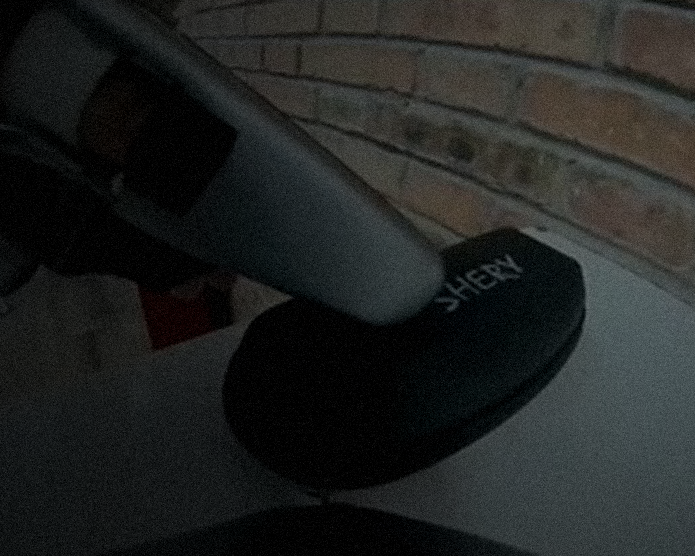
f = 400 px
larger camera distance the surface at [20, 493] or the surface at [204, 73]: the surface at [20, 493]
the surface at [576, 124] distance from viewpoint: 0.283 meters
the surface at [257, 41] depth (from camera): 0.635 meters
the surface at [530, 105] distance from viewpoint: 0.309 meters
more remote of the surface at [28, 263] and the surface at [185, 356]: the surface at [185, 356]
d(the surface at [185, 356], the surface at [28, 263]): 0.087 meters
